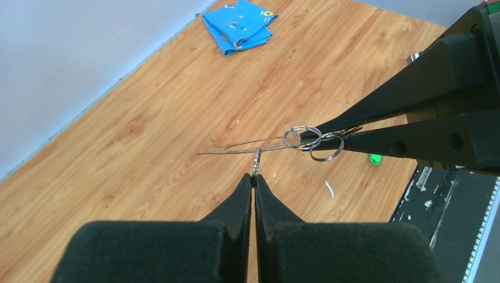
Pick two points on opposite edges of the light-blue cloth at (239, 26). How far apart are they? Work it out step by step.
Physical span ≈ 18.7 cm
Endpoints: (213, 36), (273, 14)
Apparent span = √((273 - 213)² + (36 - 14)²) = 64 px
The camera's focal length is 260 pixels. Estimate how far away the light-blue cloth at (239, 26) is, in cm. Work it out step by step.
Distance from the camera = focal length × physical span / apparent span = 260 × 18.7 / 64 = 76.0 cm
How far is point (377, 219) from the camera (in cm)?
43.9
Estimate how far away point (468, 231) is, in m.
0.411
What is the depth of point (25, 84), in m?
0.535
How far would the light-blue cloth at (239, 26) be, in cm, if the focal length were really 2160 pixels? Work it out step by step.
Distance from the camera = focal length × physical span / apparent span = 2160 × 18.7 / 64 = 631.1 cm
